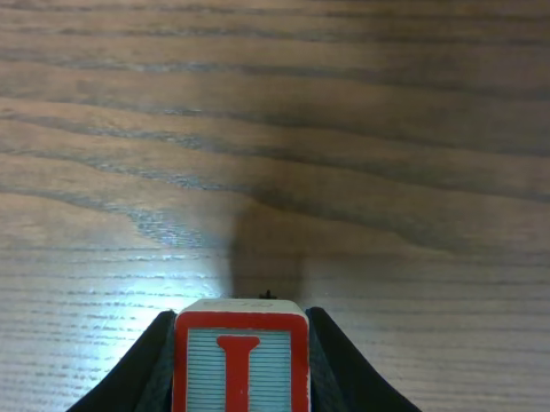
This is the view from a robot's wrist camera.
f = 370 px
### From the camera, how far is the spot at pixel <273, 102>?
12.8 centimetres

### Let me know the depth of the spot at pixel <63, 50>.
12.6 centimetres

### Find the depth of the spot at pixel <138, 243>.
13.0 centimetres

### How far into the scene is the spot at pixel <283, 134>, counting from the camera?
12.8 centimetres

### What's the camera's distance to the spot at pixel <151, 365>?
6.8 centimetres

